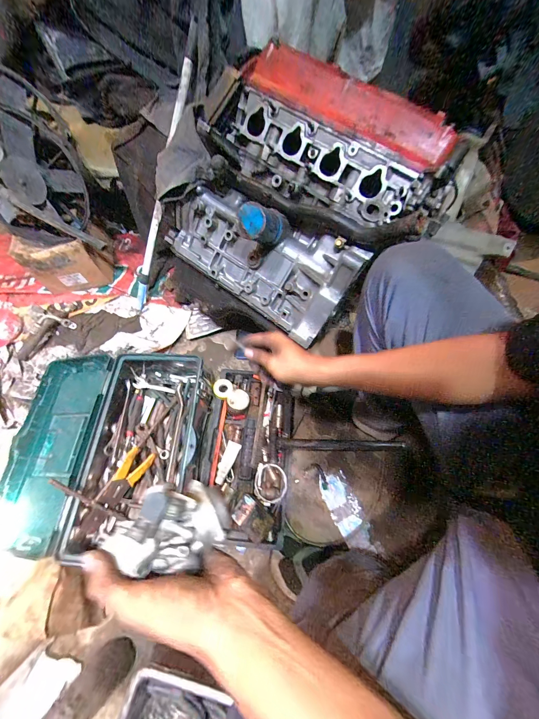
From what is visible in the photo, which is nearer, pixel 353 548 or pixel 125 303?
pixel 353 548

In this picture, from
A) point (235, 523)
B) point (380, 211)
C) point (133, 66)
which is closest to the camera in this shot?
point (380, 211)

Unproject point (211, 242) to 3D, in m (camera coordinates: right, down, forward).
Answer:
(-0.140, -0.284, 0.645)

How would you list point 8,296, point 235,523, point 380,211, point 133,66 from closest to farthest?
point 380,211
point 235,523
point 133,66
point 8,296

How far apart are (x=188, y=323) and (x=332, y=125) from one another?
24.35 inches

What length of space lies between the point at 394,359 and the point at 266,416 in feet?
1.42

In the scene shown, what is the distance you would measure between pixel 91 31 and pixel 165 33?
30.8 centimetres

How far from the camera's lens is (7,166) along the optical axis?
704 millimetres

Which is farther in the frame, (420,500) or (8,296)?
(8,296)

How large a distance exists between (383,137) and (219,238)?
1.240 ft

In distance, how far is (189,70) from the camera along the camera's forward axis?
618 millimetres

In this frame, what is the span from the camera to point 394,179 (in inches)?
19.60

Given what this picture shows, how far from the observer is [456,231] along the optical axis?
2.313ft

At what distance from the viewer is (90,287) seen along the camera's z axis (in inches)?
36.42

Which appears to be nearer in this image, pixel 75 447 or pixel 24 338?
pixel 75 447

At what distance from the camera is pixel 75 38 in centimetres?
77.2

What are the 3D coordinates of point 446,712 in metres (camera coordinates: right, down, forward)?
(0.155, 0.308, 0.231)

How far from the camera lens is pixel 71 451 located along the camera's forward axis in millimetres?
652

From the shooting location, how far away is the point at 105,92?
2.825 feet

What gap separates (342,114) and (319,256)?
24.7cm

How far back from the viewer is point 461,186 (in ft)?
2.34

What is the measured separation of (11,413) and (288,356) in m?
0.84

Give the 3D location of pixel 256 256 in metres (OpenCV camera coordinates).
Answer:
(-0.030, -0.238, 0.615)
